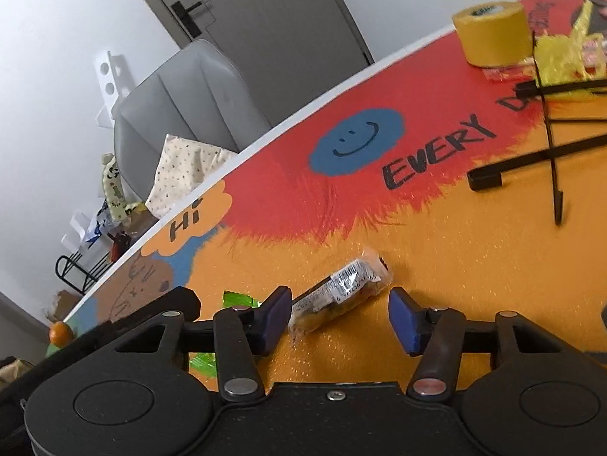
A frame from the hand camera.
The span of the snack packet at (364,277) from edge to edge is 0.02 m.
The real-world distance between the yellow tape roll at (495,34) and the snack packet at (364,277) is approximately 0.25 m.
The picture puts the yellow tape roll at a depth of 0.24 m.
